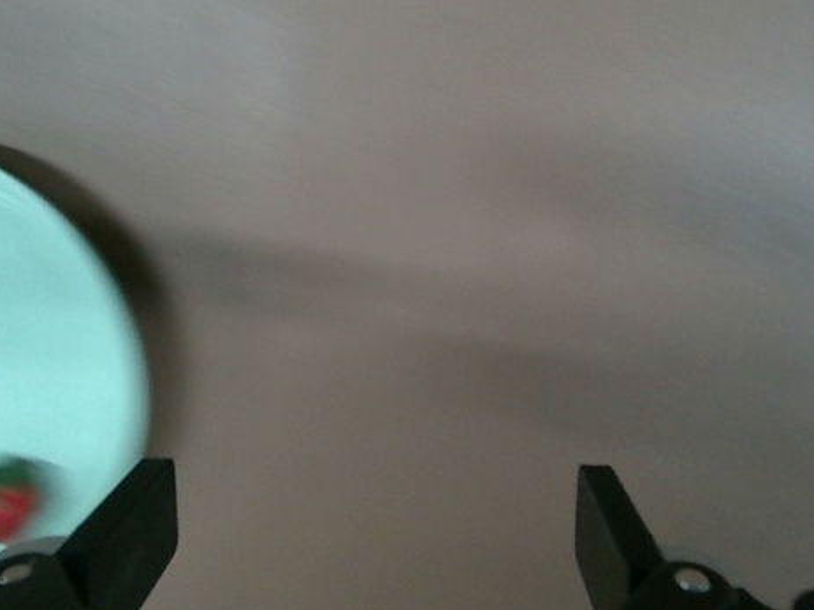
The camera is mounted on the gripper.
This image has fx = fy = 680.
[request] Turning the photo 90 degrees so its left edge becomes the bottom, would the small red strawberry at [2, 501] be below or above the gripper?
[reply] below
[request] Gust hitting the small red strawberry at [2, 501] on its outward-facing side: would it move right or left in the photo?
[reply] right
